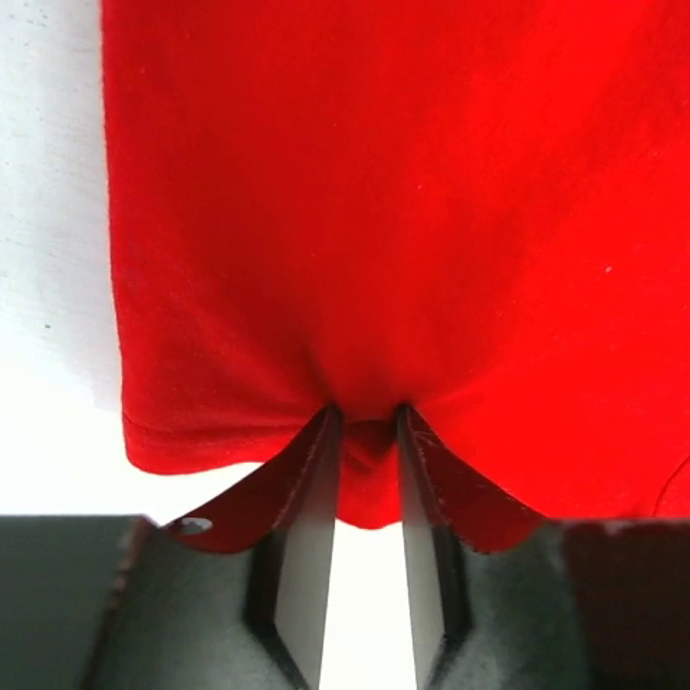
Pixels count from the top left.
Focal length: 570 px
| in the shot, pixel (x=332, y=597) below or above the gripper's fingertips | below |
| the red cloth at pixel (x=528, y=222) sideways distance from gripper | 3.1 cm to the right |
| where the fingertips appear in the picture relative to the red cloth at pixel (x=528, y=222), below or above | below |
